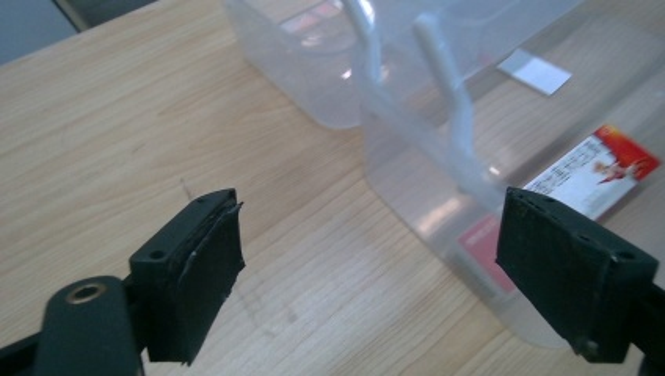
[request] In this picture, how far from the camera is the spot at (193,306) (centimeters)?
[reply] Estimated at 7.1 centimeters.
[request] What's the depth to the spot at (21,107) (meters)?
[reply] I'd say 0.322 meters.
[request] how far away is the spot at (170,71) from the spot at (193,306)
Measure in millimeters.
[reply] Around 328 millimeters, point to point.
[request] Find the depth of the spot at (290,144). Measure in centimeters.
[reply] Roughly 27.7 centimeters from the viewpoint.
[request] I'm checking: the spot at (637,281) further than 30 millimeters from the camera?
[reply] yes
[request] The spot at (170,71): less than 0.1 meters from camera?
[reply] no
